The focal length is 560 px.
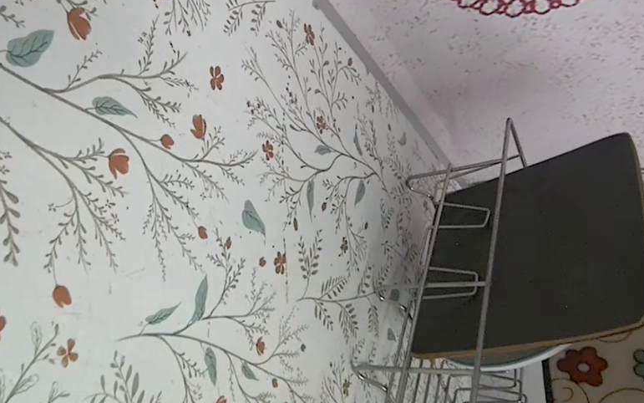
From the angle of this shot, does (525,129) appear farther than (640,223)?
Yes

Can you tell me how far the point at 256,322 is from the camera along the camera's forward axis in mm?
405

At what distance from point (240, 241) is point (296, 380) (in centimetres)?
12.1

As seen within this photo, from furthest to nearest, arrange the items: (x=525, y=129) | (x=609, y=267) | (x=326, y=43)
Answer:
(x=525, y=129) > (x=326, y=43) > (x=609, y=267)

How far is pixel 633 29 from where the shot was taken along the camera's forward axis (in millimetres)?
606

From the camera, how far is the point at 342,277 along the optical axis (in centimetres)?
52.5

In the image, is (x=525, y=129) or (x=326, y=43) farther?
(x=525, y=129)

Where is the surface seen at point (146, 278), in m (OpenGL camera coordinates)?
(-0.103, -0.041, -0.316)

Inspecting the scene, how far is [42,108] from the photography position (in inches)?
10.12

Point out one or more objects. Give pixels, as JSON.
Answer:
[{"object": "white squarish plate", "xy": [504, 357]}]

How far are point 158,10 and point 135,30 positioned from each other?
26mm

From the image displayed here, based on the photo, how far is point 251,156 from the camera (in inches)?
16.16

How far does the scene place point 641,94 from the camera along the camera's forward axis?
0.70 metres

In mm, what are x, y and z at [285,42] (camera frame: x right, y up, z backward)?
(-34, 125, -461)

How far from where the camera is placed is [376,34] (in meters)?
0.64

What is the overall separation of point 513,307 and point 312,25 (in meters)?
0.28

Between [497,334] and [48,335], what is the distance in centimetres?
35.7

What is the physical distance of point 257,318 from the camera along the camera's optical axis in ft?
1.34
